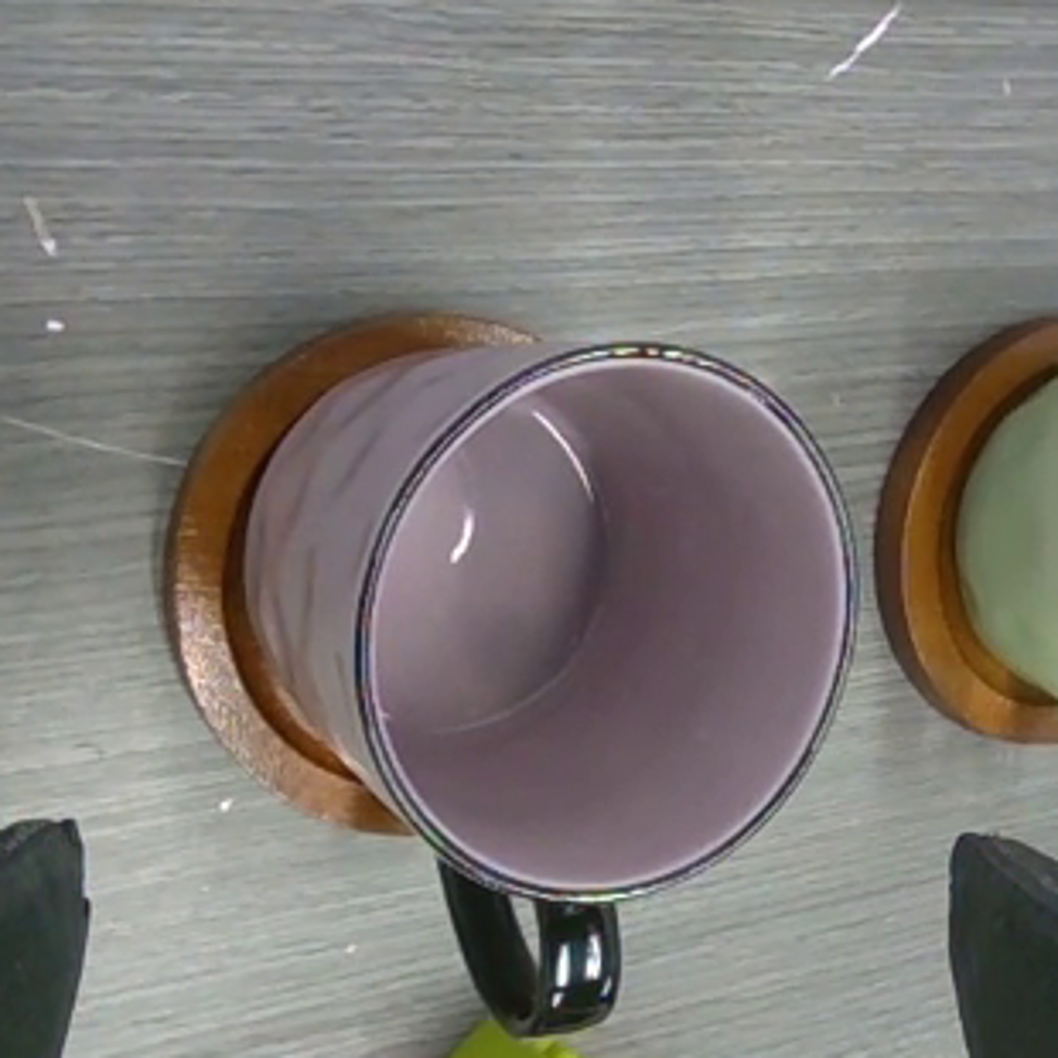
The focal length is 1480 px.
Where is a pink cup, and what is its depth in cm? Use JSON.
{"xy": [551, 564], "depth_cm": 31.5}
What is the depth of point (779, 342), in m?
0.341
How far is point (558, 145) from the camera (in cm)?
30.8
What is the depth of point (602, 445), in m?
0.298
